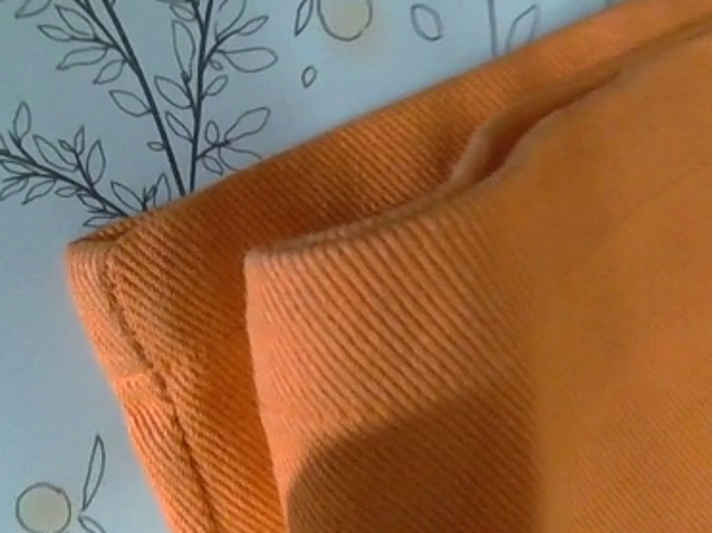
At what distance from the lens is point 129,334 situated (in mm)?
100

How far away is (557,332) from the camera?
4.34 inches

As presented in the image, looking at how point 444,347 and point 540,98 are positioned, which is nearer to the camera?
point 444,347

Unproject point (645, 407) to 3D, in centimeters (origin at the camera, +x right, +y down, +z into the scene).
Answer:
(5.0, 2.4, 13.0)

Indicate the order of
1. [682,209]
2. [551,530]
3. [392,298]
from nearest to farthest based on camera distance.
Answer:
[392,298] → [551,530] → [682,209]

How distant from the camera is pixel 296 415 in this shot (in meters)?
0.094

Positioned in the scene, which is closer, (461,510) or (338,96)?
(461,510)

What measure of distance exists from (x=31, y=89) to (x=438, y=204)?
0.059 m

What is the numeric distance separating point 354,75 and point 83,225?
48 millimetres

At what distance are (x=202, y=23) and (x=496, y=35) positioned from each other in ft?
0.159

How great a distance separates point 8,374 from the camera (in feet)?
0.343

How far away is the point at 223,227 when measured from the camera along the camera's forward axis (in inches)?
4.17

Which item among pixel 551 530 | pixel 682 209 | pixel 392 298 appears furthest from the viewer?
pixel 682 209

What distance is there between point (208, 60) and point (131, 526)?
0.237ft

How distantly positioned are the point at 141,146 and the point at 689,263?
0.094m

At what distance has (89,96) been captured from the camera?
0.350ft

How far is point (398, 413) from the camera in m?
0.091

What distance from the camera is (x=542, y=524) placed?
10.4cm

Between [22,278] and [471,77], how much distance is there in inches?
3.00

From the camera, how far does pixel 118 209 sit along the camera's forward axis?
10.9 cm

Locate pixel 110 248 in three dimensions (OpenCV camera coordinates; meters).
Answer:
(-0.033, -0.002, 0.100)

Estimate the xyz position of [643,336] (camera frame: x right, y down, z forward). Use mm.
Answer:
(48, 12, 129)

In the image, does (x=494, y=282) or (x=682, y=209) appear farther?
(x=682, y=209)
